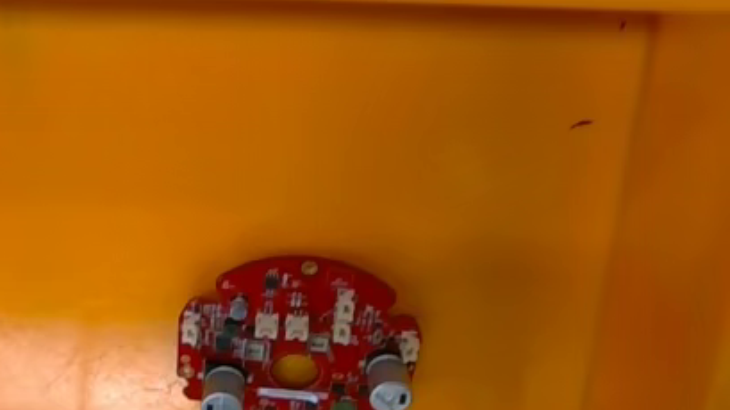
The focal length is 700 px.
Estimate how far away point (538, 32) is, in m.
0.241
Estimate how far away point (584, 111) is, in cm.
24.9
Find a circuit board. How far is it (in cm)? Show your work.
Location: (336, 321)
Edge pixels: (179, 347), (420, 347)
Size in the image = 420 − 179 = 241 px
True size ≈ 9.1 cm
Distance = focal length × true size ÷ size in the image = 700 × 9.1 ÷ 241 = 26.4 cm
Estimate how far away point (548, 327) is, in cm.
27.4
